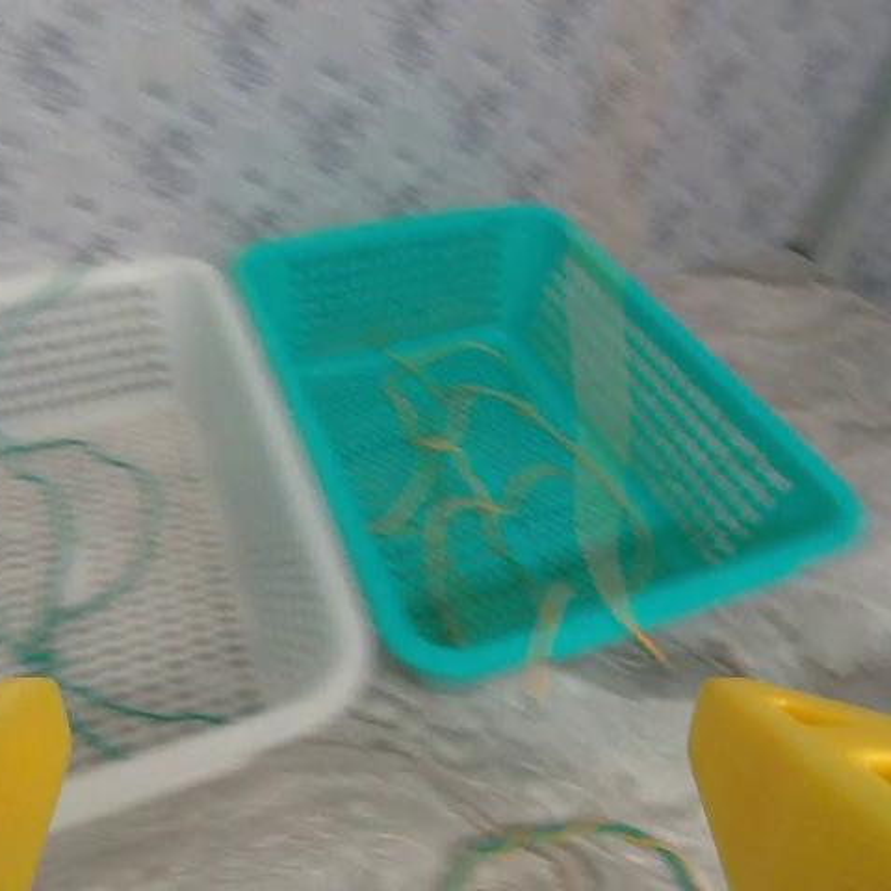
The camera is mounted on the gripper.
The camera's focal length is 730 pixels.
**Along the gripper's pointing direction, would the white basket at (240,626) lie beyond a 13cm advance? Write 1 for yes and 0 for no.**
1

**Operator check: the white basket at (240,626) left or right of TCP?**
left

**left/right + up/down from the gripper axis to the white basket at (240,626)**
7.7cm left, 20.1cm down

